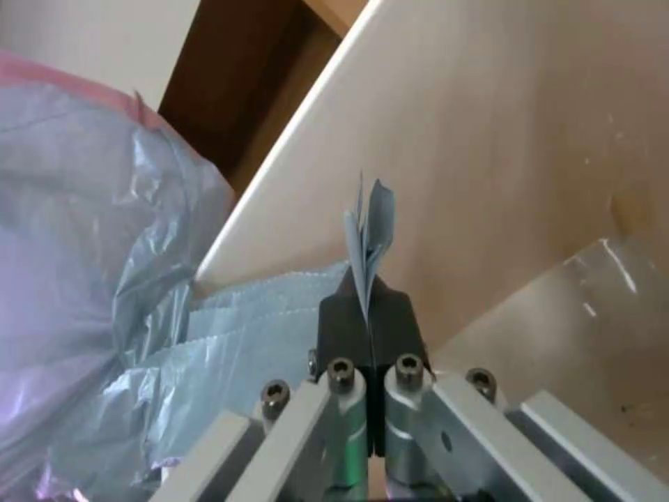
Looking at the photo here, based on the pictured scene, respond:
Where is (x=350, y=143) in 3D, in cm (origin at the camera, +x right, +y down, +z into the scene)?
(0.8, -4.5, 18.7)

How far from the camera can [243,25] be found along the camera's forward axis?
64.0 cm

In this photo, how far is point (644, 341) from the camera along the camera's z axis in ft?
0.867

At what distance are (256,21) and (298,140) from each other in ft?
1.847

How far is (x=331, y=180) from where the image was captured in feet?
0.646

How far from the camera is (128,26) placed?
1.037 ft

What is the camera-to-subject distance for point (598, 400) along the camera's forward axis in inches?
10.99

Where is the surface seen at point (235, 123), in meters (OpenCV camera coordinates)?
(-0.222, -0.212, 0.739)

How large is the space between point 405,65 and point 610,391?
10.54 inches

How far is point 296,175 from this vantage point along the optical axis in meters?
0.189

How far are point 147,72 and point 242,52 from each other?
0.361 metres

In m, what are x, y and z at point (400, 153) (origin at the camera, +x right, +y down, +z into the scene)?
(0.037, -0.043, 0.197)

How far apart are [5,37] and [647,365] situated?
571mm

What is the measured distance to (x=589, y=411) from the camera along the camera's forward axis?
28.1cm

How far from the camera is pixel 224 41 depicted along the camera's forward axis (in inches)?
25.47

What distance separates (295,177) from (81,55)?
27.8 centimetres

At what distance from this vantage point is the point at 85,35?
309 millimetres

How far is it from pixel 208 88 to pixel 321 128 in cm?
61.2
